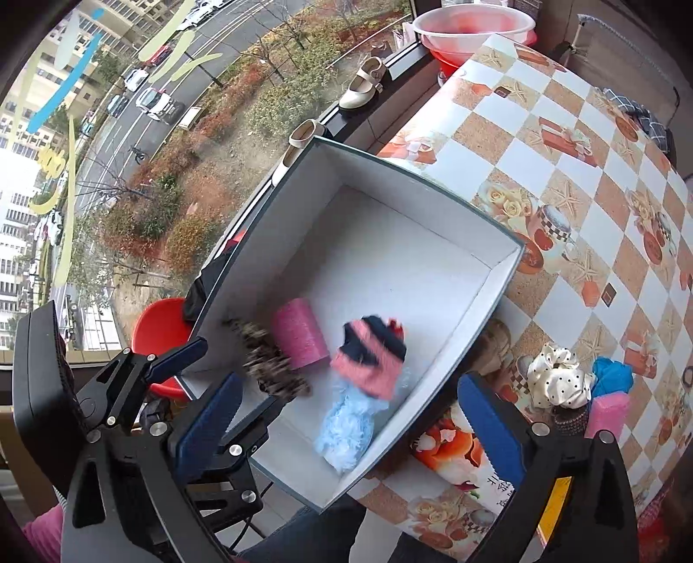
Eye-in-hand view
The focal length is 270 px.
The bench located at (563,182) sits 9.0 inches from the camera.
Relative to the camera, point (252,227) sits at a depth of 8.7 inches.
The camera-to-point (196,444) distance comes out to 2.6 inches.
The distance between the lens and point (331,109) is 29.3 inches.
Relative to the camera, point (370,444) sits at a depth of 9.2 inches.
